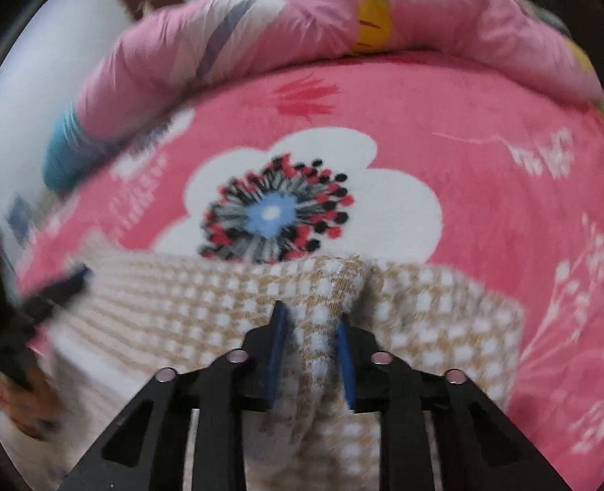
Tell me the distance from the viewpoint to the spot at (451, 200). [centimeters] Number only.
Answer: 15.9
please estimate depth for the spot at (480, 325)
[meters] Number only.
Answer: 0.091
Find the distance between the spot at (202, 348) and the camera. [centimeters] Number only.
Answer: 11.5
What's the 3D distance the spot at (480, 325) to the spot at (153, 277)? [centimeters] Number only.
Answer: 20.1
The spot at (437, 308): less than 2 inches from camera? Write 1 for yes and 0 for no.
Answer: 0
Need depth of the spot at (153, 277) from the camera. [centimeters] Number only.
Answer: 15.0
